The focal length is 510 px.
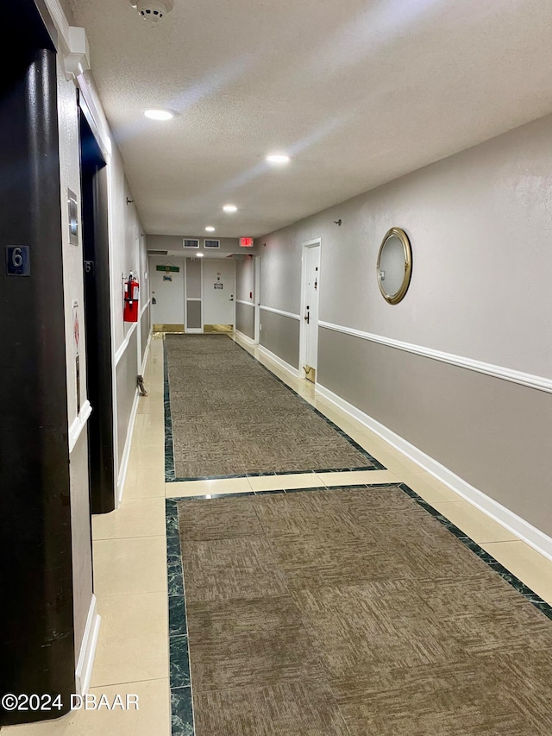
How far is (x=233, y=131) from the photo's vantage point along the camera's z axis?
3137mm

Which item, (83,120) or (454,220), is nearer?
(83,120)

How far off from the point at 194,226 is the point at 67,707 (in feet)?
25.4

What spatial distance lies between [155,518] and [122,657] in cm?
112

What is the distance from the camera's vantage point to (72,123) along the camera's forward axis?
1.75m

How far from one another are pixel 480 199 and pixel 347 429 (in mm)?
2466

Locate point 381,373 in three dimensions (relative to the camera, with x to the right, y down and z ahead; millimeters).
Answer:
(989, 48, 4773)

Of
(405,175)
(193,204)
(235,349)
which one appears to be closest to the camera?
(405,175)

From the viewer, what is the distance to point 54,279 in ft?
4.77

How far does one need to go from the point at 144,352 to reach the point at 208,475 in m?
5.17

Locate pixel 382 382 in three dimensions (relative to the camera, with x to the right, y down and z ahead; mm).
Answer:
(993, 137, 4754)

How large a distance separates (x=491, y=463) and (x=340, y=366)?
9.21 ft

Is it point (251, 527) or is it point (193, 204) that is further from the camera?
point (193, 204)

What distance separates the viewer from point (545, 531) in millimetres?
2729

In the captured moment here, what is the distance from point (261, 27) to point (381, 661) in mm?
2379

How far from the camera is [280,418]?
5277 millimetres

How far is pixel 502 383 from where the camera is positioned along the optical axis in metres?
3.08

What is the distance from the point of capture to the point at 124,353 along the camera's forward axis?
3939 mm

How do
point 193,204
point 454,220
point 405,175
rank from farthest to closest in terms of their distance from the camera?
1. point 193,204
2. point 405,175
3. point 454,220

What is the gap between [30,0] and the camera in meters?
1.20

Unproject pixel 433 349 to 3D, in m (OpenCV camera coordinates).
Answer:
(1.19, -0.14, 3.85)

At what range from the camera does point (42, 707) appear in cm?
162

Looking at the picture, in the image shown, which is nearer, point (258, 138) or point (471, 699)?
point (471, 699)
